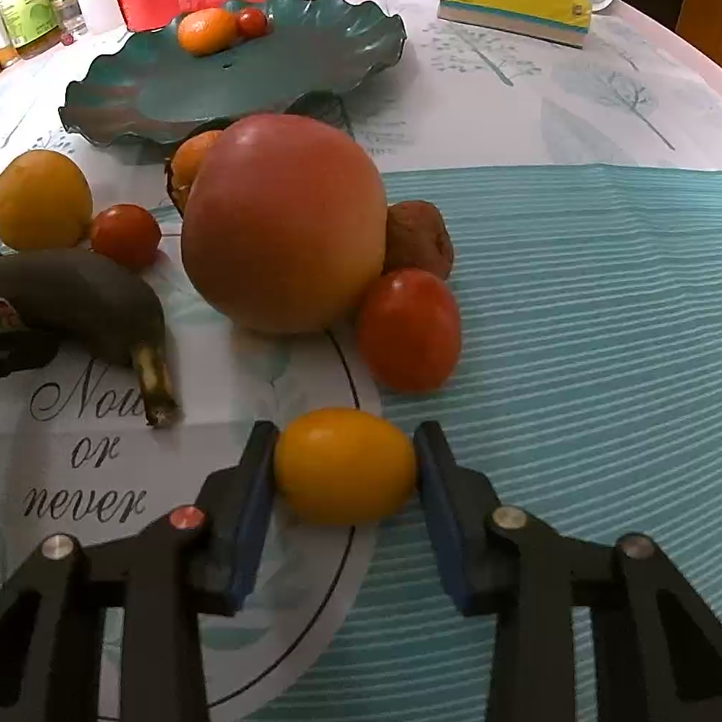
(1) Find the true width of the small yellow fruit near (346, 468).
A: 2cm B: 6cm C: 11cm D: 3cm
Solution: D
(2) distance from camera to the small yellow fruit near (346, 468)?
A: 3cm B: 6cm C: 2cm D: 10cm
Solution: D
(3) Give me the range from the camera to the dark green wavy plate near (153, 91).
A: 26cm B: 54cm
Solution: A
